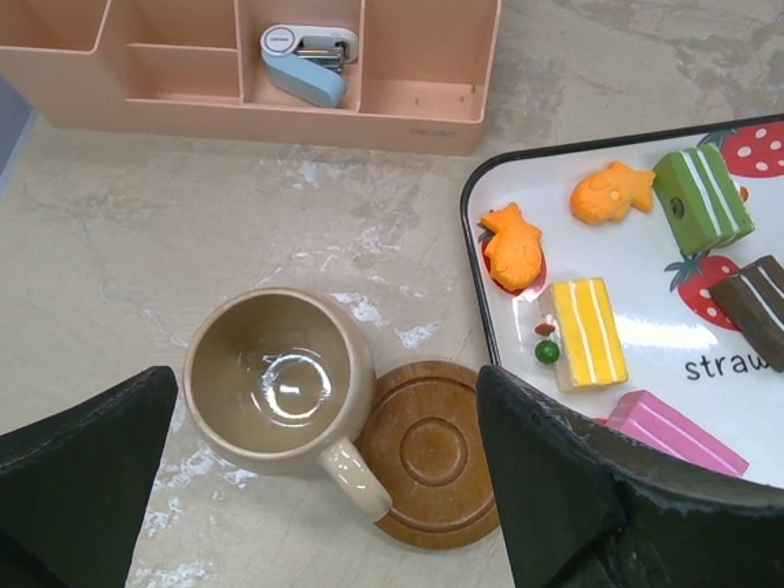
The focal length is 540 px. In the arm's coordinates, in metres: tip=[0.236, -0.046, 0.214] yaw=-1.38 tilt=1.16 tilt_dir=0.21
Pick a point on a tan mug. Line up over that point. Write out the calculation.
Tan mug: at (278, 376)
Spot straight below the gripper: (346, 417)
Gap right in the picture ≈ -0.047 m
Gap up in the picture ≈ 0.032 m
Picture right, in the arm's axes = (cos(yaw), sin(yaw)) = (cos(-1.38), sin(-1.38)) = (0.190, -0.982)
Picture up, in the arm's axes = (-sin(yaw), cos(yaw)) = (0.982, 0.190)
Move = gap right * picture right + gap up * picture up = -0.047 * (0.190, -0.982) + 0.032 * (0.982, 0.190) = (0.022, 0.052) m
New position = tip + move = (0.236, -0.046) + (0.022, 0.052) = (0.258, 0.006) m
Length of the move = sqrt(0.022^2 + 0.052^2) = 0.056 m
Already lined up (within 0.02 m)? 0.056 >= 0.02, so no
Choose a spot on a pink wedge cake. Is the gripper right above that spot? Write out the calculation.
Pink wedge cake: at (643, 417)
Spot straight below the gripper: (346, 417)
Gap right in the picture ≈ 0.166 m
Gap up in the picture ≈ 0.003 m
Picture right, in the arm's axes = (cos(yaw), sin(yaw)) = (cos(-1.38), sin(-1.38)) = (0.190, -0.982)
Picture up, in the arm's axes = (-sin(yaw), cos(yaw)) = (0.982, 0.190)
Move = gap right * picture right + gap up * picture up = 0.166 * (0.190, -0.982) + 0.003 * (0.982, 0.190) = (0.034, -0.162) m
New position = tip + move = (0.236, -0.046) + (0.034, -0.162) = (0.270, -0.208) m
Length of the move = sqrt(0.034^2 + (-0.162)^2) = 0.166 m
Lined up (within 0.02 m)? 0.166 >= 0.02, so no
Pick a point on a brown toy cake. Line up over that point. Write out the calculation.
Brown toy cake: at (750, 296)
Spot straight below the gripper: (346, 417)
Gap right in the picture ≈ 0.243 m
Gap up in the picture ≈ 0.073 m
Picture right, in the arm's axes = (cos(yaw), sin(yaw)) = (cos(-1.38), sin(-1.38)) = (0.190, -0.982)
Picture up, in the arm's axes = (-sin(yaw), cos(yaw)) = (0.982, 0.190)
Move = gap right * picture right + gap up * picture up = 0.243 * (0.190, -0.982) + 0.073 * (0.982, 0.190) = (0.118, -0.225) m
New position = tip + move = (0.236, -0.046) + (0.118, -0.225) = (0.354, -0.271) m
Length of the move = sqrt(0.118^2 + (-0.225)^2) = 0.254 m
Already lined up (within 0.02 m)? 0.254 >= 0.02, so no
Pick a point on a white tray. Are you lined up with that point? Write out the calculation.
White tray: at (668, 341)
Spot straight below the gripper: (346, 417)
Gap right in the picture ≈ 0.202 m
Gap up in the picture ≈ 0.052 m
Picture right, in the arm's axes = (cos(yaw), sin(yaw)) = (cos(-1.38), sin(-1.38)) = (0.190, -0.982)
Picture up, in the arm's axes = (-sin(yaw), cos(yaw)) = (0.982, 0.190)
Move = gap right * picture right + gap up * picture up = 0.202 * (0.190, -0.982) + 0.052 * (0.982, 0.190) = (0.089, -0.188) m
New position = tip + move = (0.236, -0.046) + (0.089, -0.188) = (0.325, -0.234) m
Length of the move = sqrt(0.089^2 + (-0.188)^2) = 0.208 m
Lined up (within 0.02 m)? 0.208 >= 0.02, so no
